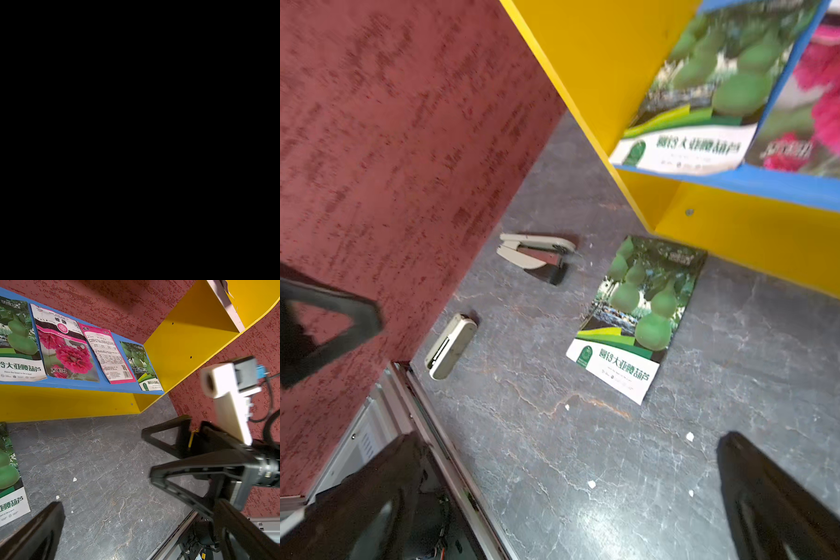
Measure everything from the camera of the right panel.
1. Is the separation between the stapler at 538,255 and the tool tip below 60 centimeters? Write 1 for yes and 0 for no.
1
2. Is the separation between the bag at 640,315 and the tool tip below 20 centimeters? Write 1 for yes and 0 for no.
0
